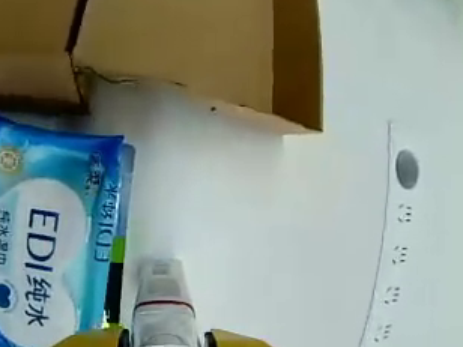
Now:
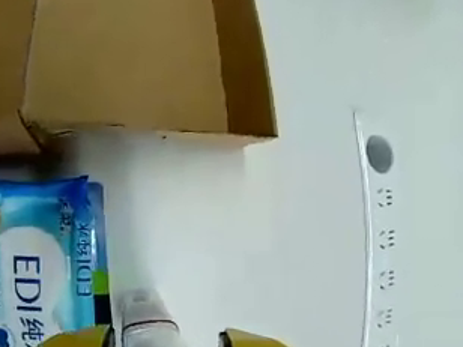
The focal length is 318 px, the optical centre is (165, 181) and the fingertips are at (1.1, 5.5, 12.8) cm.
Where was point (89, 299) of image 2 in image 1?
[105, 266]
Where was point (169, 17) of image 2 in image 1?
out of view
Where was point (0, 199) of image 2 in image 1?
[27, 145]
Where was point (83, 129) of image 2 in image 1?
[138, 84]
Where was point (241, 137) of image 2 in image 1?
[289, 124]
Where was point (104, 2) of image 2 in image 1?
out of view
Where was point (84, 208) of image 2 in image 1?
[115, 169]
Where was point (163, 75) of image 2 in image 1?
[218, 47]
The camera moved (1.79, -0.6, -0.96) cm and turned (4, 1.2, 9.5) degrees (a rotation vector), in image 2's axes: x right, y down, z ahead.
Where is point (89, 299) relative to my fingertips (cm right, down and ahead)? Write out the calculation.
Same point in image 1: (105, 266)
Lens distortion: too large to triangulate
Depth ≈ 18.3 cm
Right of the camera ≈ -4.7 cm
Down from the camera ≈ 7.3 cm
From the fingertips = (right, down, depth) − fingertips = (-4.7, 7.3, 18.3) − (1.1, 5.5, 12.8) = (-5.8, 1.8, 5.5) cm
Would closing now pinch that exact spot? no
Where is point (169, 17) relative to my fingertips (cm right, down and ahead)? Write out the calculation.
Same point in image 1: out of view, so can't triangulate
Depth ≈ 21.9 cm
Right of the camera ≈ 0.3 cm
Down from the camera ≈ -12.6 cm
From the fingertips = (right, down, depth) − fingertips = (0.3, -12.6, 21.9) − (1.1, 5.5, 12.8) = (-0.8, -18.1, 9.1) cm
Would closing now pinch that exact spot? no
